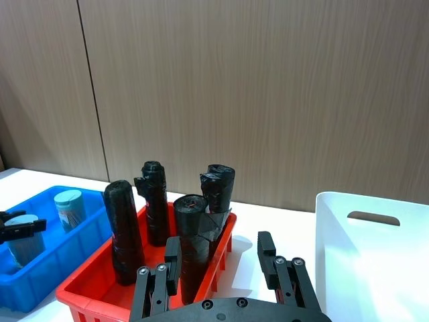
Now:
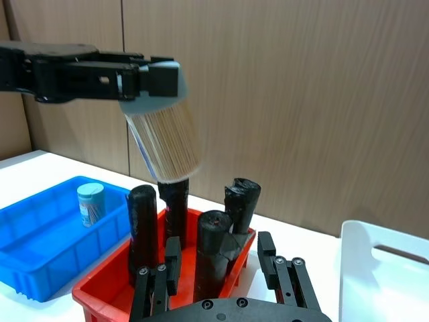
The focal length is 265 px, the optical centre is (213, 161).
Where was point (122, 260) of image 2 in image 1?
[106, 259]
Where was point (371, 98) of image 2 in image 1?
[329, 76]
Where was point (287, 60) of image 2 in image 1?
[247, 48]
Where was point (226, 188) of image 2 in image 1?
[201, 175]
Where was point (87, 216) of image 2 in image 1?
[67, 223]
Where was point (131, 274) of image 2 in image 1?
[116, 270]
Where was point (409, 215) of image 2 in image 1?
[378, 182]
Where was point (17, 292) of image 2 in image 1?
[1, 306]
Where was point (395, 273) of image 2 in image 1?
[369, 236]
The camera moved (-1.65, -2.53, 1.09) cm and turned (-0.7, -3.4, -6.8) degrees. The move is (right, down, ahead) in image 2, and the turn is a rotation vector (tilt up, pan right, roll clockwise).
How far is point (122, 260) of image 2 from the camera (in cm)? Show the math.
In image 1: (106, 259)
Lens distortion: small
Corrected for the turn = (106, 259) rotated by (0.7, 3.4, 6.8) degrees = (114, 241)
Disparity in y = 241 - 260 = -19 px
Pixels from centre = 241 - 161 = 80 px
Depth = (focal length · move down - pixels from centre · move ahead) / disparity = (265 · (-2.53) - 80 · 1.09) / (-19) = (-670.45 - 87.2) / (-19) = -757.65 / (-19) = 39.9 cm
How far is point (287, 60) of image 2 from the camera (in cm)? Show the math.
In image 1: (247, 48)
Lens distortion: small
Corrected for the turn = (247, 48) rotated by (0.7, 3.4, 6.8) degrees = (277, 49)
Disparity in y = 49 - 60 = -11 px
Pixels from centre = 49 - 161 = -112 px
Depth = (focal length · move down - pixels from centre · move ahead) / disparity = (265 · (-2.53) - (-112) · 1.09) / (-11) = (-670.45 - (-122.08)) / (-11) = -548.37 / (-11) = 49.9 cm
